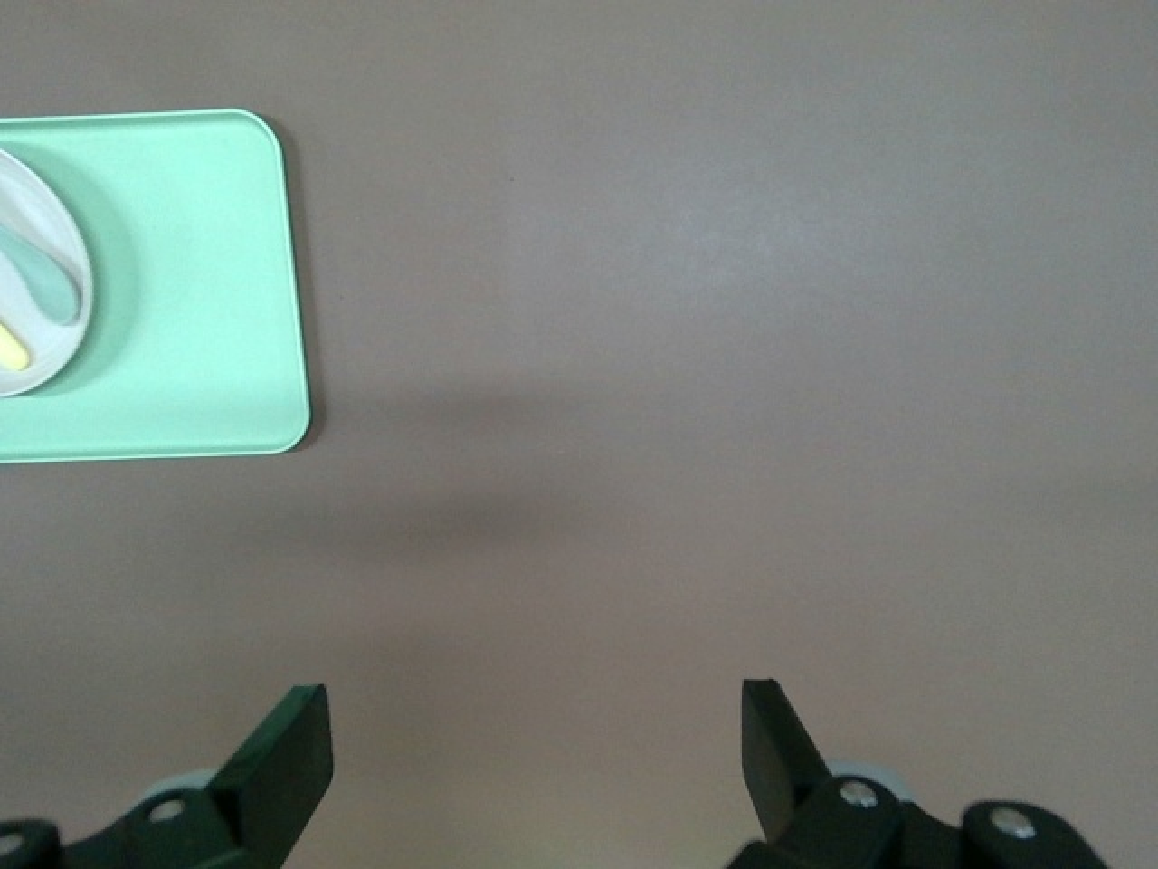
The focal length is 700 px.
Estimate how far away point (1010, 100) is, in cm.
51.3
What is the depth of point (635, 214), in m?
0.536
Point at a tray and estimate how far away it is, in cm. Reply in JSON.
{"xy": [187, 366], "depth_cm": 56.7}
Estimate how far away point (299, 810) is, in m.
0.132
